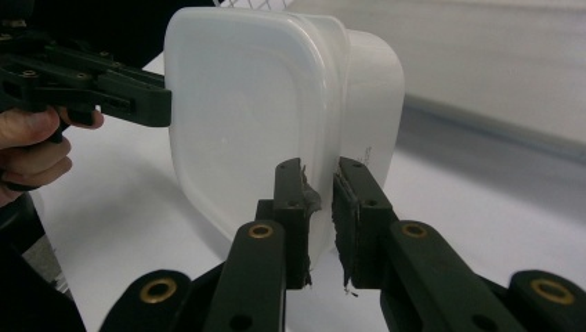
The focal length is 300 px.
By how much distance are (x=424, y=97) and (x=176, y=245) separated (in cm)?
23.5

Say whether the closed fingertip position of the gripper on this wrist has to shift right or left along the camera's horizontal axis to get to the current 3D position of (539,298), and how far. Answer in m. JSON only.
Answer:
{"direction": "right", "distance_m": 0.034}

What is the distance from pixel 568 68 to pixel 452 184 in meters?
0.116

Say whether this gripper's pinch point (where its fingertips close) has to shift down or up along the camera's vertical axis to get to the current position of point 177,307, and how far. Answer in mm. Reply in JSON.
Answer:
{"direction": "down", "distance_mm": 17}

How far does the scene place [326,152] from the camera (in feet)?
0.345

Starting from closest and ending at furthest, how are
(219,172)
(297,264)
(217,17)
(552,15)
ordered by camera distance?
1. (297,264)
2. (217,17)
3. (219,172)
4. (552,15)

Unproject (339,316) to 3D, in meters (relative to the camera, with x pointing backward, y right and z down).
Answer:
(-0.183, 0.029, 0.092)

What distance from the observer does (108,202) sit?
0.308m

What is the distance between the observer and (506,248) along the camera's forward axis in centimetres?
17.4

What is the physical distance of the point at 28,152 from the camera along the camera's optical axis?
0.201 meters

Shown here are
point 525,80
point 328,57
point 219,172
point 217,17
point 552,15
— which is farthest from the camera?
point 552,15

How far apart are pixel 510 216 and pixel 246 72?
177 millimetres

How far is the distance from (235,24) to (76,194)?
308 millimetres

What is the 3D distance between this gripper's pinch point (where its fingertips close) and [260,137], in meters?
0.049

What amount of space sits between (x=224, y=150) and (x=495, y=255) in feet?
0.557

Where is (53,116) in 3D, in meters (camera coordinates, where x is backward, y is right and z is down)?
(-0.191, -0.154, -0.031)

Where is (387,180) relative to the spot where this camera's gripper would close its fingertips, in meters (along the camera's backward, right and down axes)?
(-0.111, 0.062, 0.005)

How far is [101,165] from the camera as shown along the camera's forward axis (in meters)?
0.349

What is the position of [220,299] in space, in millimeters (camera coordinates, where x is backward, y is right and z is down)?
(-50, -12, 22)

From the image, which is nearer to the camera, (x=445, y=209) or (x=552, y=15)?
(x=445, y=209)

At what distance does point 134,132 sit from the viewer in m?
0.366

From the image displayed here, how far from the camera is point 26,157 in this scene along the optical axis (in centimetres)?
20.0

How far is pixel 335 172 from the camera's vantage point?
10.9 centimetres

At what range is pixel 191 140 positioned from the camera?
19.8 centimetres

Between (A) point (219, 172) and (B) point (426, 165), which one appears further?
(B) point (426, 165)

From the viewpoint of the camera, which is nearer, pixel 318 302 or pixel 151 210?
pixel 318 302
